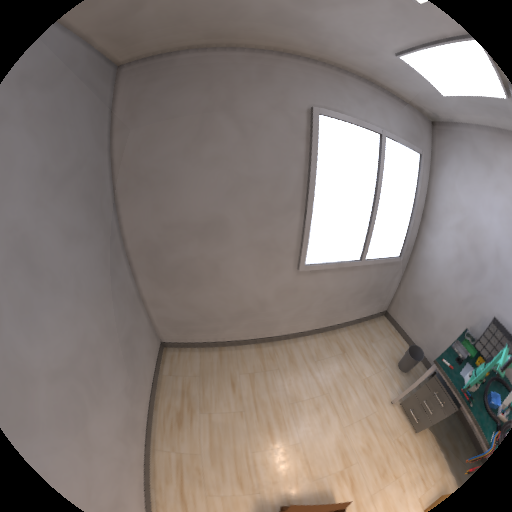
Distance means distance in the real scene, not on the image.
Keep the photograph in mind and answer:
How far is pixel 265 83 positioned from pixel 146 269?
163.4cm

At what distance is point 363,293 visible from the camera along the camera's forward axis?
1.879m

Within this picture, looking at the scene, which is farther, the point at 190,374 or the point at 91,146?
the point at 190,374

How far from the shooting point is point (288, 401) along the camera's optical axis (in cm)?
130.0

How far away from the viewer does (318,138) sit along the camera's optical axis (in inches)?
41.11

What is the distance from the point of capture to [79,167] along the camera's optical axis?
23.55 inches

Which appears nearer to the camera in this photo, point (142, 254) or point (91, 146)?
point (91, 146)

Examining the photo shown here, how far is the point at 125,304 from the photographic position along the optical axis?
3.763 feet

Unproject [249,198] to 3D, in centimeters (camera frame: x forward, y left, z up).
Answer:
(121.7, 4.4, 38.9)

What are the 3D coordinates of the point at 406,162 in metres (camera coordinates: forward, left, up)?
(1.218, -1.456, 0.905)

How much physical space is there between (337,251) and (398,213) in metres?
0.825

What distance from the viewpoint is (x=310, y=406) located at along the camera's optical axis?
123.4cm

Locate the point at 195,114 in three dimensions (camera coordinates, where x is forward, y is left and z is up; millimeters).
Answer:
(894, 383, 895)

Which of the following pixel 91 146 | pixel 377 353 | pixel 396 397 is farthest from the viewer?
pixel 377 353

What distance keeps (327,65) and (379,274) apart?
6.932 feet

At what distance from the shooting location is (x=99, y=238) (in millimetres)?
873

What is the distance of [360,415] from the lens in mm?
1055

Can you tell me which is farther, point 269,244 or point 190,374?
point 190,374

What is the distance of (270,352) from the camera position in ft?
5.970

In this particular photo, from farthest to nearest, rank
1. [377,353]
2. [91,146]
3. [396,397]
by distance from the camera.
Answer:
[377,353]
[396,397]
[91,146]

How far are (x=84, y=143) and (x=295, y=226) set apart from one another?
5.055ft

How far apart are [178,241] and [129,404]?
1308 mm

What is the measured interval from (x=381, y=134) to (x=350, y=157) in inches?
16.52
